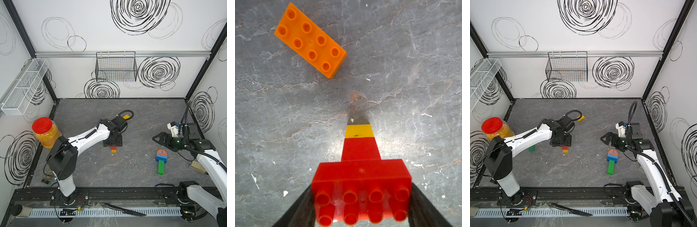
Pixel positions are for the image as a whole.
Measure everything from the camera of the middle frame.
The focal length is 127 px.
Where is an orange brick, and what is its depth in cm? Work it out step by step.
Position in the image: (310, 39)
Edges: (299, 54), (320, 29)
Apparent span = √((320 − 299)² + (54 − 29)²) = 33 px
Actual span ≈ 3.2 cm
Depth = focal length × actual span / apparent span = 127 × 3.2 / 33 = 12.3 cm
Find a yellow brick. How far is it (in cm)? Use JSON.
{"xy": [359, 131], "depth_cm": 15.0}
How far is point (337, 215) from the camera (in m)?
0.068
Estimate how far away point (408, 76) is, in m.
0.157
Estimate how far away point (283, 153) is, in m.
0.174
